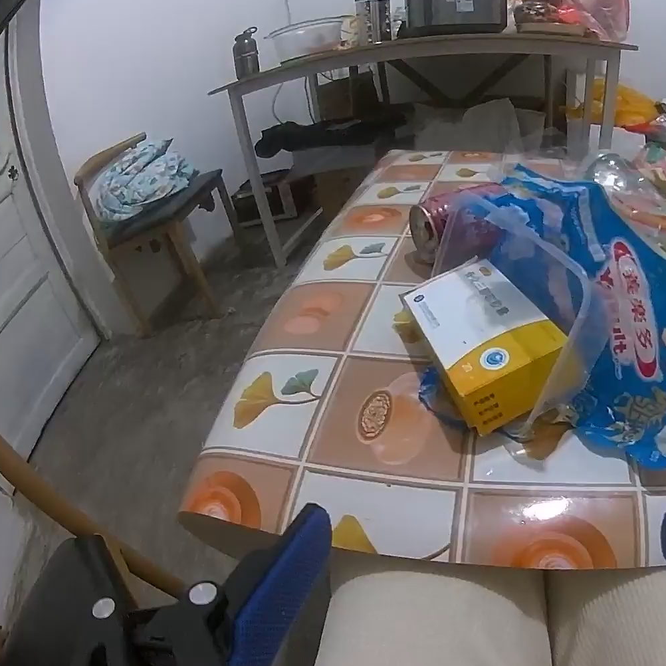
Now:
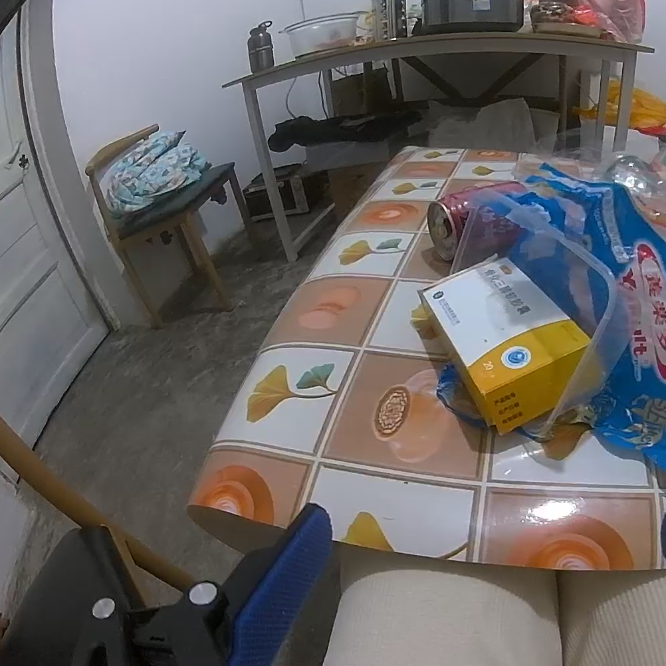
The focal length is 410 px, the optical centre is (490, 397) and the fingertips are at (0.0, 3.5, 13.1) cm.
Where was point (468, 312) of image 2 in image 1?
[448, 314]
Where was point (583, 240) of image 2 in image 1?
[561, 239]
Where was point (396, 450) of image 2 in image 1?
[379, 453]
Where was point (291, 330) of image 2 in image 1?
[276, 336]
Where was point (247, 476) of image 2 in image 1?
[234, 481]
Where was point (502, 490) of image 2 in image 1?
[484, 491]
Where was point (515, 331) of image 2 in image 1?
[494, 332]
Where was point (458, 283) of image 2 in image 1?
[438, 286]
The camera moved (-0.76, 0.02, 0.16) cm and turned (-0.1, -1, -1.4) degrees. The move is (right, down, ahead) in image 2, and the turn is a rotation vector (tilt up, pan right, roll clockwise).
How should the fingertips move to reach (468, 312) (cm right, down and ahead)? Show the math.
Match in image 1: (448, 314)
Lens distortion: small
With the camera's turn undone = (448, 314) rotated by (0.1, 1, 1.4) degrees = (457, 312)
Shift in x = 457 − 468 = -11 px
Pixels from centre = 457 − 490 = -33 px
Depth = (focal length × move right − pixels from centre × move ahead) / shift = (410 × (-0.76) − (-33) × 0.16) / (-11) = (-311.6 − (-5.28)) / (-11) = -306.32 / (-11) = 27.8 cm
Right of the camera ≈ -1.6 cm
Down from the camera ≈ -5.9 cm
From the fingertips = (right, down, depth) − fingertips = (-1.6, -5.9, 27.8) − (0.0, 3.5, 13.1) = (-1.6, -9.4, 14.7) cm
If I closed now, would that point be between the fingertips? no
